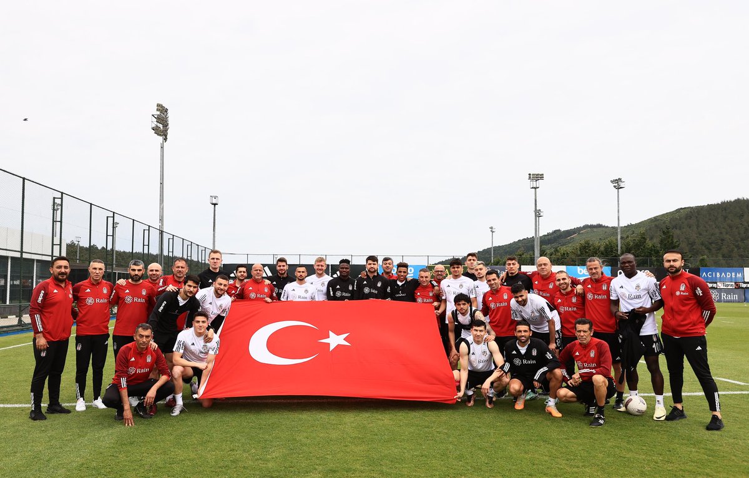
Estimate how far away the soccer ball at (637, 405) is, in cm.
586.7
